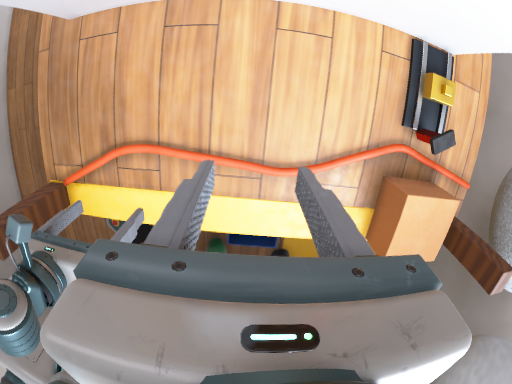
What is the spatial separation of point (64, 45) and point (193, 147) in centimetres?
46.5

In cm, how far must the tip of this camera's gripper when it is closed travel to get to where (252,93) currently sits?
32.8

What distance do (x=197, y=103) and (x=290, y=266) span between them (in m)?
0.478

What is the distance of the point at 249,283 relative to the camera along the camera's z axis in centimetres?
6.7

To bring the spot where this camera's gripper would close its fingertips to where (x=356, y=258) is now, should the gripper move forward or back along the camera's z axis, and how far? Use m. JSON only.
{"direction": "back", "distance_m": 0.127}

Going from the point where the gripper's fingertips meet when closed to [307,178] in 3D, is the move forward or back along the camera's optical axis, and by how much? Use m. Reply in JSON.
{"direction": "back", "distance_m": 0.027}

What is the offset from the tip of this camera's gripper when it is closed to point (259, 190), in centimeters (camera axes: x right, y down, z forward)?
(0.8, 1.0, 35.2)

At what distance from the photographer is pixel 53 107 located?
0.466 metres

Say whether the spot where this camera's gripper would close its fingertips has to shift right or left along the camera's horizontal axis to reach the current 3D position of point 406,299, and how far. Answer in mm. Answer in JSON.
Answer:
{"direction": "right", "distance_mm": 47}

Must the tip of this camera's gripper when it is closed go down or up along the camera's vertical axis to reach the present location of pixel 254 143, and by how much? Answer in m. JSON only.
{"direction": "up", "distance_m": 0.091}

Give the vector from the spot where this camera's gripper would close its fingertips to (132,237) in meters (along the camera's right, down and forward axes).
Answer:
(-0.188, 0.083, 0.125)

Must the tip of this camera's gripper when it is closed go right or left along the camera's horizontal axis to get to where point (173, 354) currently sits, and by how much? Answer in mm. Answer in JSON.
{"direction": "left", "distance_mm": 18}

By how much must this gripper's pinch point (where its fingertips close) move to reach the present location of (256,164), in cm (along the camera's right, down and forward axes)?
(0.1, -4.6, 31.3)

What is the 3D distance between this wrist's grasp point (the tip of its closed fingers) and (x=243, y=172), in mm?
338

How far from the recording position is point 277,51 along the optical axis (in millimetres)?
439

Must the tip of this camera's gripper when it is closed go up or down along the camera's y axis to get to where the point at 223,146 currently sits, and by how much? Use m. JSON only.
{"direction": "up", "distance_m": 0.086}

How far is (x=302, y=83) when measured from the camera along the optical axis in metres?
0.465

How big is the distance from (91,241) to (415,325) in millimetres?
1999

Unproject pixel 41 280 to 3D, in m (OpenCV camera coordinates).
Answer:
(-0.240, 0.099, 0.183)

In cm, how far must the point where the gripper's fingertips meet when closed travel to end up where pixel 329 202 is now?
8.1
